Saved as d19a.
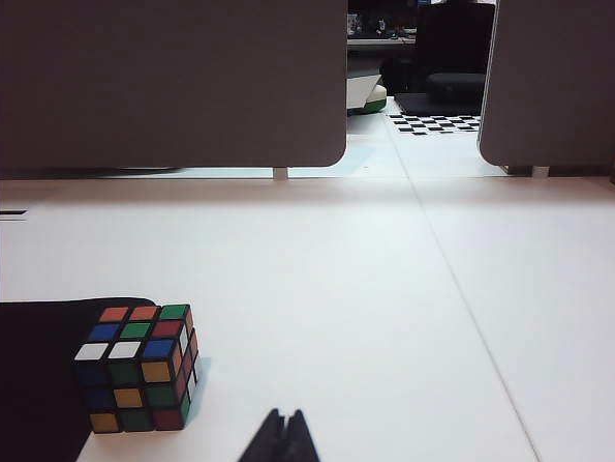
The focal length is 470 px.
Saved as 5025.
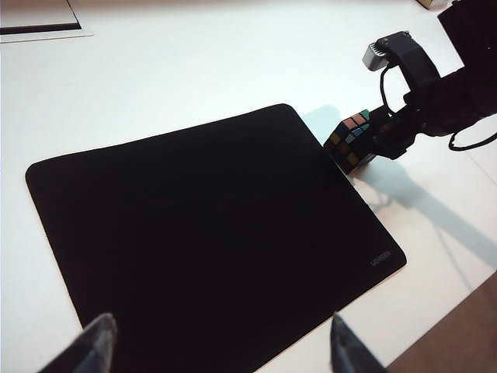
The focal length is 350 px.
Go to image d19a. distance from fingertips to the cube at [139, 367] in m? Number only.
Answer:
0.211
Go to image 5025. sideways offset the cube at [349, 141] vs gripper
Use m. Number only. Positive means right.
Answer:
0.133
